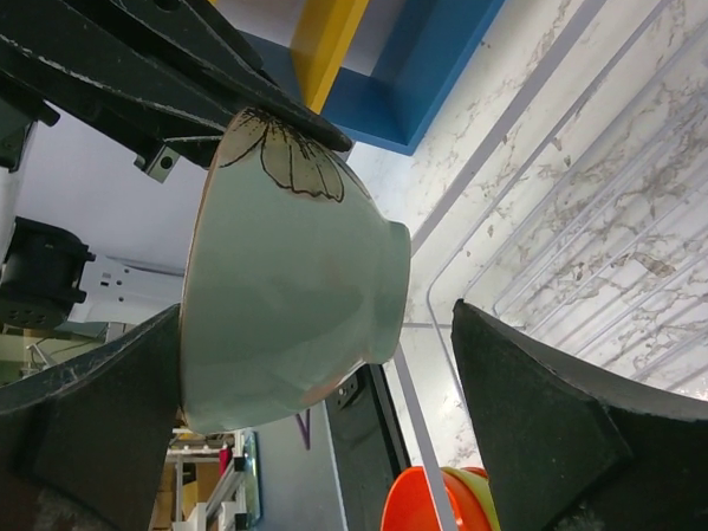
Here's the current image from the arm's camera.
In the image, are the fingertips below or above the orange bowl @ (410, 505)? In the image, the fingertips are above the orange bowl @ (410, 505).
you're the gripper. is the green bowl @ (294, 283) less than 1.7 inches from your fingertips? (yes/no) Yes.
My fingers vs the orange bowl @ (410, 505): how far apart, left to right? Roughly 5.9 centimetres to the right for the orange bowl @ (410, 505).
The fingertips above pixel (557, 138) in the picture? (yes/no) No.
